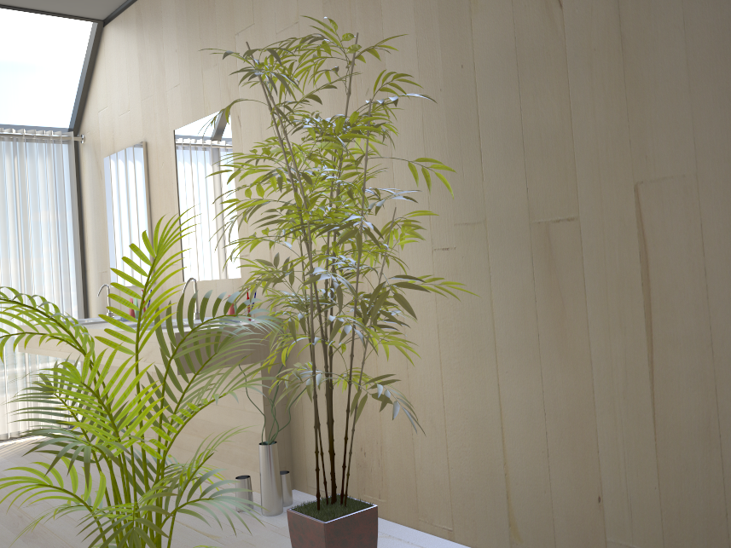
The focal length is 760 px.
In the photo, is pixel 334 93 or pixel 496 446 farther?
pixel 334 93

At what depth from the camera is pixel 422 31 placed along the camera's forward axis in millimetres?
2668

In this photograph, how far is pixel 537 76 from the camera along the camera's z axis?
2292 mm

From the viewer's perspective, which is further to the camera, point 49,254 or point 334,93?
point 49,254

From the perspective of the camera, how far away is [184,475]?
2.00 metres

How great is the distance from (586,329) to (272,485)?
155 cm

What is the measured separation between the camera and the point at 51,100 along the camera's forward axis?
14.6m

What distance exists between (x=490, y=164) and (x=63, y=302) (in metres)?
3.87

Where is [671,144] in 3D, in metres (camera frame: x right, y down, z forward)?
(0.81, -0.34, 1.97)

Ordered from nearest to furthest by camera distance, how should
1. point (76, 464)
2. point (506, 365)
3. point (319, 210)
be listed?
1. point (319, 210)
2. point (506, 365)
3. point (76, 464)

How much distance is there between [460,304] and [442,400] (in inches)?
14.2

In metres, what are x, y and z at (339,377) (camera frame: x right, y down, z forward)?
(-0.08, 0.34, 2.47)

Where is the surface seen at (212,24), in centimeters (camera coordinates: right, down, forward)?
(-79, -129, 386)

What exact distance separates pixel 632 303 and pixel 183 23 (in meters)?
3.03

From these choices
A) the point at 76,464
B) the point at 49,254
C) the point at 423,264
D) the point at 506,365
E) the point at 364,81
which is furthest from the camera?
the point at 49,254

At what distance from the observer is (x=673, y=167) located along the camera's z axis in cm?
197

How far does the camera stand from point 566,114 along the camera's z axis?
2220 millimetres

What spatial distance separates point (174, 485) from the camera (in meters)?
1.94

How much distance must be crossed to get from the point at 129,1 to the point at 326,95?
2.21 m

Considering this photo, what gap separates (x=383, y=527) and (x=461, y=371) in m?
0.73

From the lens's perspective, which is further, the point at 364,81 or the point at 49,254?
the point at 49,254

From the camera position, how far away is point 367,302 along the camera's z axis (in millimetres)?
2385

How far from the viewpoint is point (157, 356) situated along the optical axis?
331 centimetres
